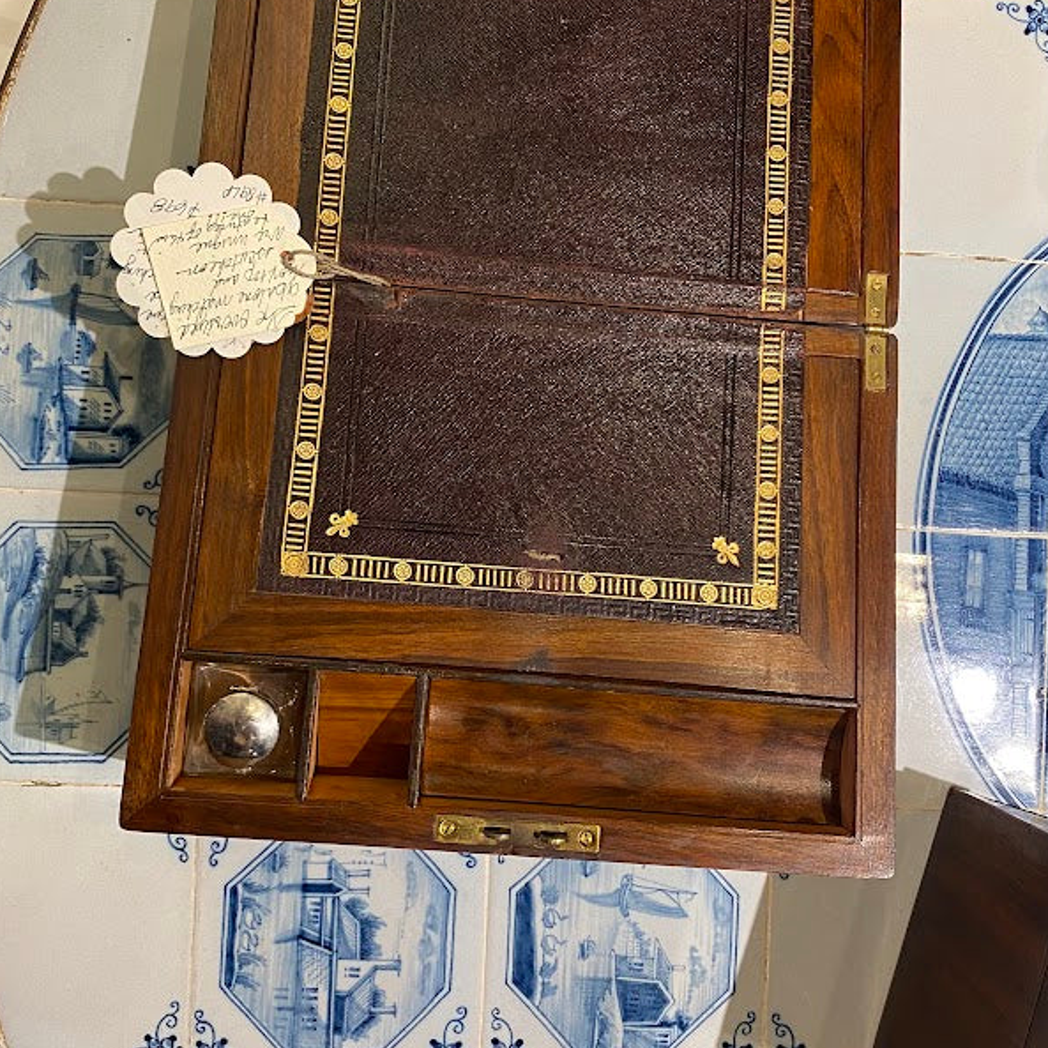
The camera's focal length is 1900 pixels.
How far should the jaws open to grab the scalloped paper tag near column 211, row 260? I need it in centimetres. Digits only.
8.2
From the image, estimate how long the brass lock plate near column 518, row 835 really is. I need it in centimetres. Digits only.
6.6
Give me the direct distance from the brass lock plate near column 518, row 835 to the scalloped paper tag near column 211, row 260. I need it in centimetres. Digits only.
26.0
